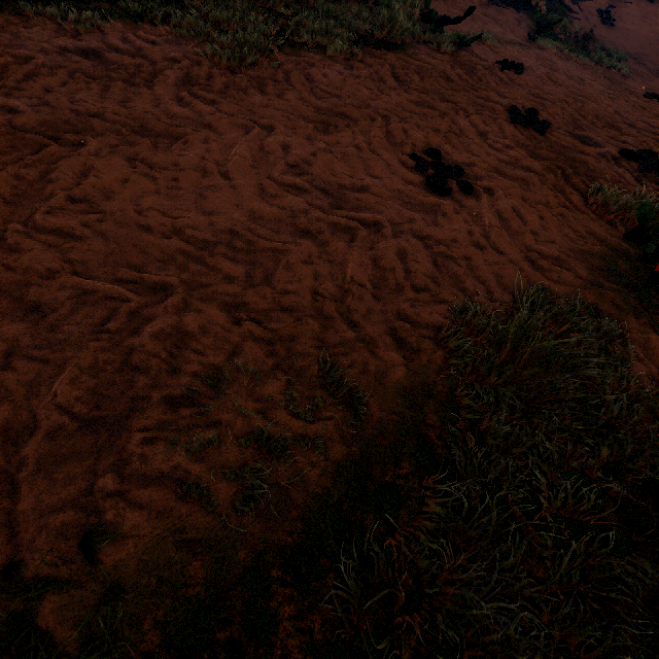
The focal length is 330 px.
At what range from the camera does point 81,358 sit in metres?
1.27

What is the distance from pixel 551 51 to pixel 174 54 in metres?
9.77

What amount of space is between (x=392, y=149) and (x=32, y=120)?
2.71 m

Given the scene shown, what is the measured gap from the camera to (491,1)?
923cm

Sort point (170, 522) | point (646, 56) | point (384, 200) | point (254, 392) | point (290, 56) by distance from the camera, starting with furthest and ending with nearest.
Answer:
point (646, 56), point (290, 56), point (384, 200), point (254, 392), point (170, 522)

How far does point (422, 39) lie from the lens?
5930mm

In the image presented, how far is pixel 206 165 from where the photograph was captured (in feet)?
7.38

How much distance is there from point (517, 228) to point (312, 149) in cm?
176

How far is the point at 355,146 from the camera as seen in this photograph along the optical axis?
292 centimetres

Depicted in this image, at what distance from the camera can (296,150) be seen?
8.48 ft

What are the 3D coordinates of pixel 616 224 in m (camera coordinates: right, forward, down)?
(2.64, 3.03, -0.96)

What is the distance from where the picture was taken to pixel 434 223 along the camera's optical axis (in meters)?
2.43

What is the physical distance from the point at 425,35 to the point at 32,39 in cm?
617

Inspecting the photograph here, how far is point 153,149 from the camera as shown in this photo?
2.27 m

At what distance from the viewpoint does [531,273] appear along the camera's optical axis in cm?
227

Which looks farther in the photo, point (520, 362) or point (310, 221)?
point (310, 221)

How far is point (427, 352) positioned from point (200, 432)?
110 centimetres

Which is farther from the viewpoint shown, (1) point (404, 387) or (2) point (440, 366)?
(2) point (440, 366)

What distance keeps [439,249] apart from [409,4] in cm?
775

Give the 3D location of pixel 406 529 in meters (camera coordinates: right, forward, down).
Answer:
(0.27, 1.15, 0.70)

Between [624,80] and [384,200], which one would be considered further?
[624,80]

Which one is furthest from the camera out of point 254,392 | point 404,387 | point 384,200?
point 384,200

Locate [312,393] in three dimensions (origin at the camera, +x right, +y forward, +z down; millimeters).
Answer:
(-73, 1408, 275)
